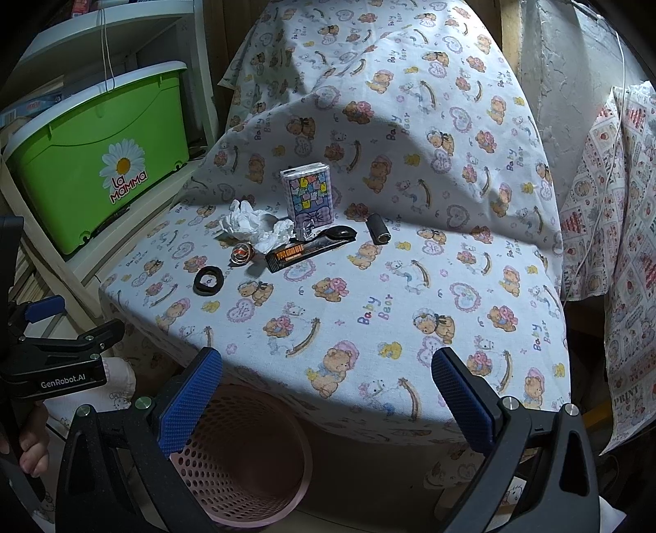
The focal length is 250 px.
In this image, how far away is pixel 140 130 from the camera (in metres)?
0.340

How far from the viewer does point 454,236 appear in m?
0.279

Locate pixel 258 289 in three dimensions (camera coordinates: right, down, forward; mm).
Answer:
(-66, 13, 236)

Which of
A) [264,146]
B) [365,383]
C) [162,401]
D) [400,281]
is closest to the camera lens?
[162,401]

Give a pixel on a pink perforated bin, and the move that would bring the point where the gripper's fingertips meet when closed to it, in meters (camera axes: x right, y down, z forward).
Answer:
(246,455), offset (-0.182, 0.366, 0.309)

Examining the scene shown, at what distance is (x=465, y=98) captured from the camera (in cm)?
22.3

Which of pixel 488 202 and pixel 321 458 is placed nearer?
pixel 488 202

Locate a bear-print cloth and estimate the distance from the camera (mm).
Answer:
[369, 304], 216 mm

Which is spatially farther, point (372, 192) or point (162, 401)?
point (372, 192)

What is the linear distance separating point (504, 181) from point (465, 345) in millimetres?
219

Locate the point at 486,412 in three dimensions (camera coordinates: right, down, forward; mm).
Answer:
(51, 44, 61)

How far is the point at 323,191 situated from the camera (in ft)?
0.905

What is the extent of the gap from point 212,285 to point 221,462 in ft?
1.375

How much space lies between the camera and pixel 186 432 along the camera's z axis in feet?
0.219

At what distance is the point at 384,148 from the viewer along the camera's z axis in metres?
0.252

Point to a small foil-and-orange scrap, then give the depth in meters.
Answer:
(243, 254), 0.263 meters

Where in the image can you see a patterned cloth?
[615,246]

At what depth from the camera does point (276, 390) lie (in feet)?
0.591

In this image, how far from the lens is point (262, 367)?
17.7 centimetres

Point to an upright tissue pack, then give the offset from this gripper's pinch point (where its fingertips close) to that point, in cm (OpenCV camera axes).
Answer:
(310, 195), offset (-2.1, -12.7, 14.3)

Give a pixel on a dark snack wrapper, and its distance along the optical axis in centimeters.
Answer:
(304,250), 26.3 centimeters

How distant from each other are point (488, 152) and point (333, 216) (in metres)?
0.221

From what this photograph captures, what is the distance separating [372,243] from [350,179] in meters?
0.086
